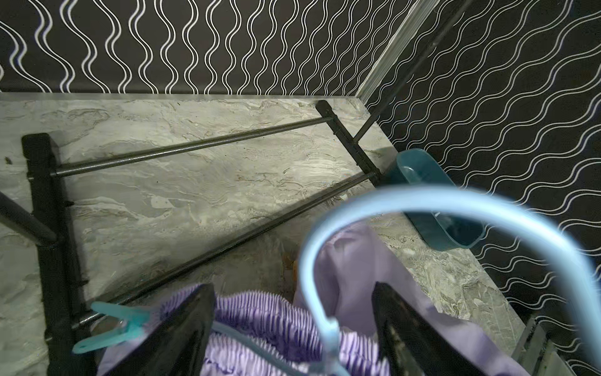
How far are the gripper fingertips from the light-blue clothespin, in cm? Just the number.
17.7

